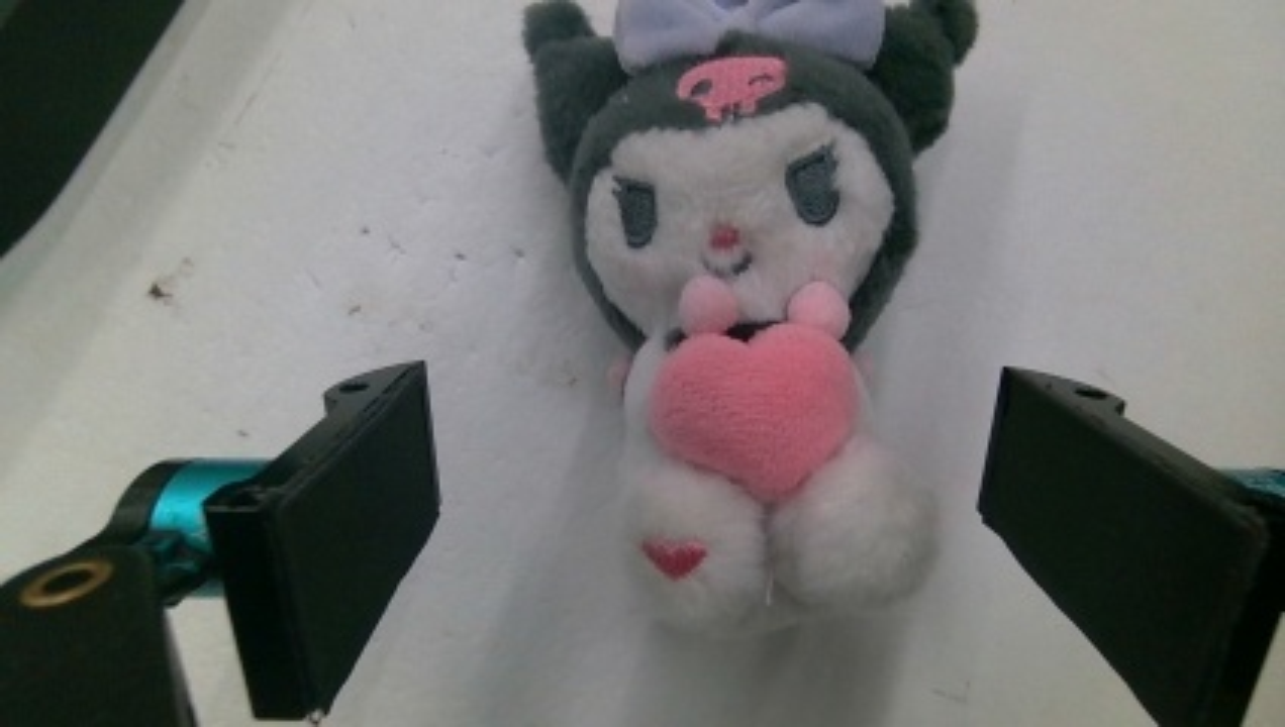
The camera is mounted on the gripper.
Question: Measure the width of the pink heart at (753, 401) from the image. Roughly is fine. Answer in a sentence.
Answer: Side to side, the width of the pink heart at (753, 401) is about 3 cm.

Question: Please estimate how far the pink heart at (753, 401) lies from the plush toy at (737, 122). Roughly is fine. Answer in a sentence.
Answer: The 3D distance between the pink heart at (753, 401) and the plush toy at (737, 122) comes to 4 cm.

Question: From this vantage point, how far off is the pink heart at (753, 401)? Roughly is fine. Answer in a sentence.
Answer: The z-distance from the camera to the pink heart at (753, 401) is 9 cm.

